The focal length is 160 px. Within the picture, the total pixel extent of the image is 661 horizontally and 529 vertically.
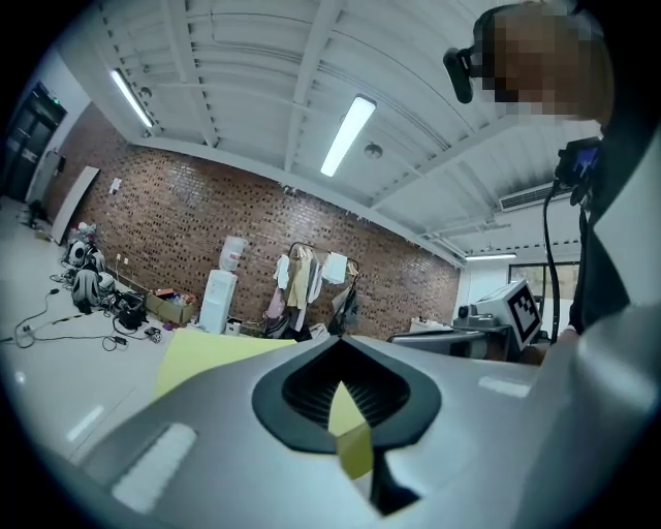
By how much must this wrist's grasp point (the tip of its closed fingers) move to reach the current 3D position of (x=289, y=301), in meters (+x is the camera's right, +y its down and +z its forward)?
(-0.548, 0.428, 1.679)

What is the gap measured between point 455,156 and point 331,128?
1497 mm

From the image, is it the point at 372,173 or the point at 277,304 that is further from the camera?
the point at 372,173

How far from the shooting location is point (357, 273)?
2153 mm

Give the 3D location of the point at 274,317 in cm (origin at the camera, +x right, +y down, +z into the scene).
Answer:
(-73.5, 68.9, 175.5)

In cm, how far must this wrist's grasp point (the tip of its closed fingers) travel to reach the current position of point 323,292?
243.7

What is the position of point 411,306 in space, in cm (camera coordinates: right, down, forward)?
(166.7, 99.2, 312.8)

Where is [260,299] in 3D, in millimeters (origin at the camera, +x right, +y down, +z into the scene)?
(-1102, 569, 2153)

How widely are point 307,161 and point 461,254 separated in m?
3.962

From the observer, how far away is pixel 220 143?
2006 millimetres

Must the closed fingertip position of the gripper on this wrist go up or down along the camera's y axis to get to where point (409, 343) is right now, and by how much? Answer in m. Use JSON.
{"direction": "down", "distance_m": 0.033}

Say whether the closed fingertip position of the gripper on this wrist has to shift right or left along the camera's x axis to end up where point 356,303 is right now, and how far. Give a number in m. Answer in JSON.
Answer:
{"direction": "right", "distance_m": 0.302}

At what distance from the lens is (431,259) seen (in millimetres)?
3434

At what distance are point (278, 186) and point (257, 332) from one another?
2319 mm

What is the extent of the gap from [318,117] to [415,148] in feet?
4.025

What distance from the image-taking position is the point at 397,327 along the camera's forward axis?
9.732ft

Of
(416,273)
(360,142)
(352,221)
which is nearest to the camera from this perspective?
(360,142)

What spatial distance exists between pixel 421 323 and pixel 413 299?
0.560 meters

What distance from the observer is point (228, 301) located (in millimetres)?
1847

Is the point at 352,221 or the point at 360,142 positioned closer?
the point at 360,142

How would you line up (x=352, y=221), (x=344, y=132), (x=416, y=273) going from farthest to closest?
(x=416, y=273), (x=352, y=221), (x=344, y=132)

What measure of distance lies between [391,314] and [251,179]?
3.549m

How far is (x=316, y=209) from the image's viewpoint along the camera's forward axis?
2.536 meters

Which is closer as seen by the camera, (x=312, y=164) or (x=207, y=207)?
(x=207, y=207)

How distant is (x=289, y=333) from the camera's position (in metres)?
1.812

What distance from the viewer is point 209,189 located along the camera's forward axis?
1940 mm

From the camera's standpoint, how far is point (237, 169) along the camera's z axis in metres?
2.104
